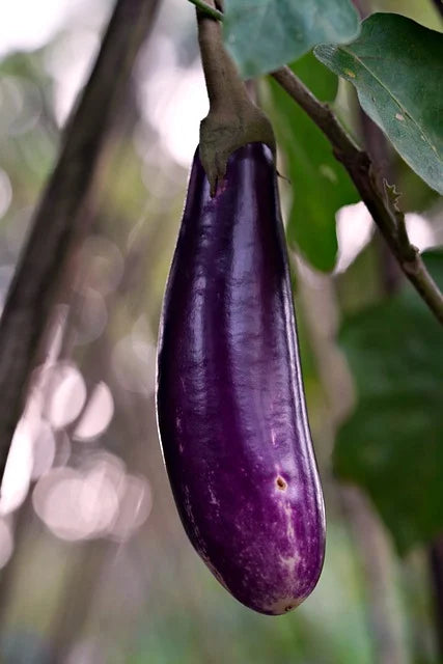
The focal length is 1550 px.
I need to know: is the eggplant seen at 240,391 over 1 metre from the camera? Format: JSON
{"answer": false}
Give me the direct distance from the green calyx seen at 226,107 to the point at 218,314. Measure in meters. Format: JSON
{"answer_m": 0.084}
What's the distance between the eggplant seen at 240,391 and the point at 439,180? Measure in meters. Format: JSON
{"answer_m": 0.099}
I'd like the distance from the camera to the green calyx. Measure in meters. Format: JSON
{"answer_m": 0.560}
